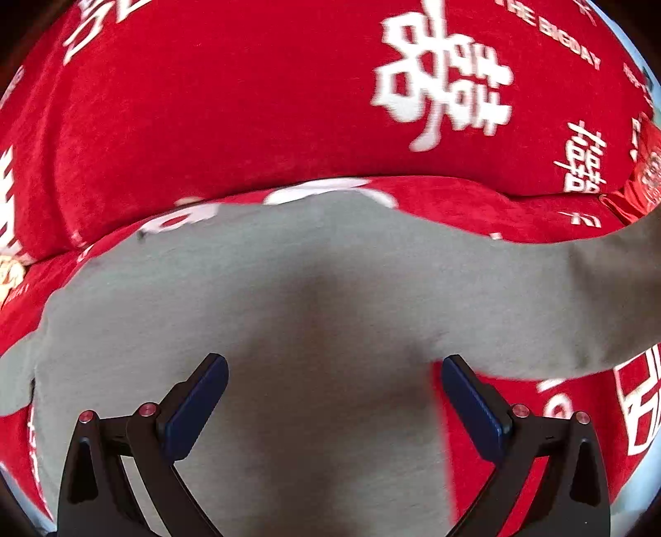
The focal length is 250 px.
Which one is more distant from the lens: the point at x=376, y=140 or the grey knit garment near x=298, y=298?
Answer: point at x=376, y=140
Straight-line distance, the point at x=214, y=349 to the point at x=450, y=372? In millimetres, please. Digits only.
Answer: 147
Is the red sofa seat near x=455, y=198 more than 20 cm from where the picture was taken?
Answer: Yes
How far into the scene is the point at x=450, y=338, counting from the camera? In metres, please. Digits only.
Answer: 0.158
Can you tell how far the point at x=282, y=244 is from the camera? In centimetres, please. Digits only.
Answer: 20.2
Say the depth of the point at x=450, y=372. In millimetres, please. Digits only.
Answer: 98
